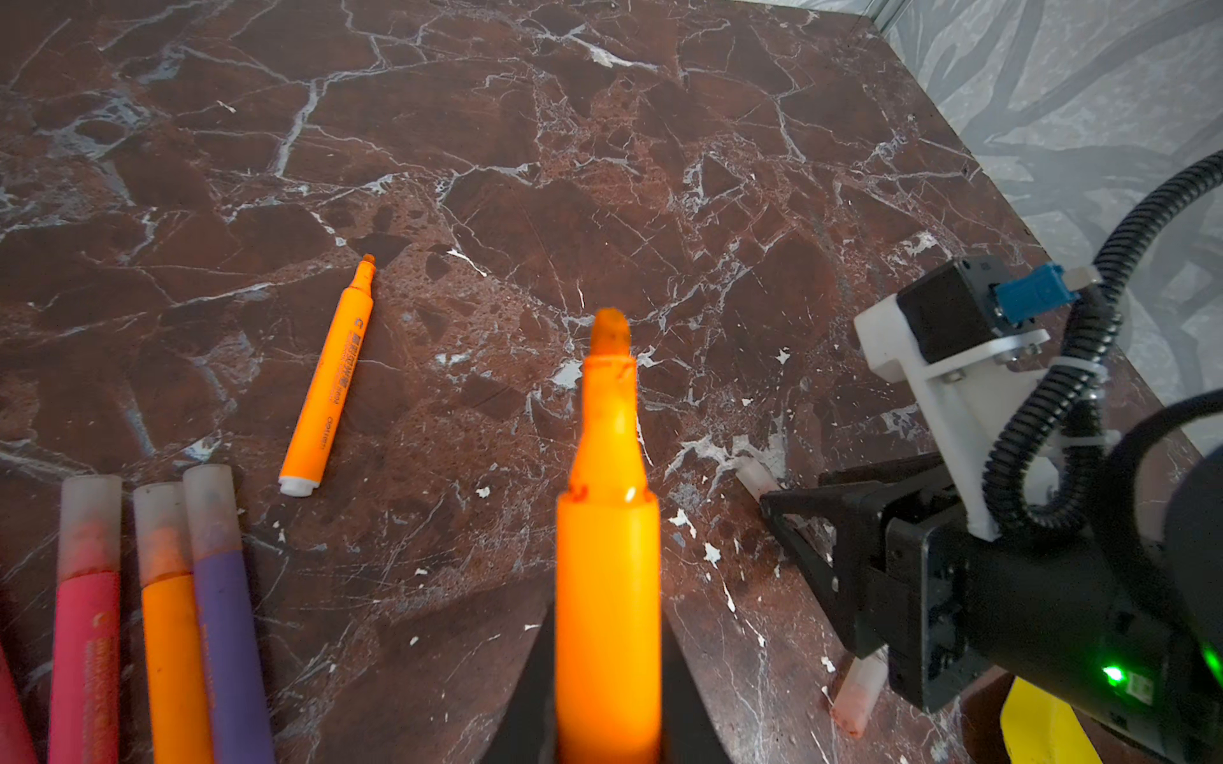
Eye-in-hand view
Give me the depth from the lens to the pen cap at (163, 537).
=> 16.6cm
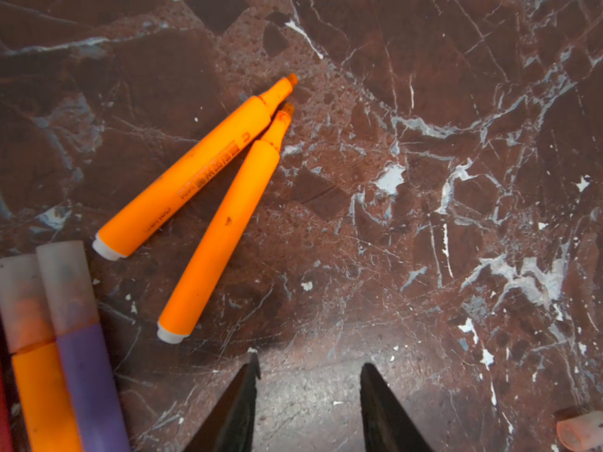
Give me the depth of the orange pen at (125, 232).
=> 11.4cm
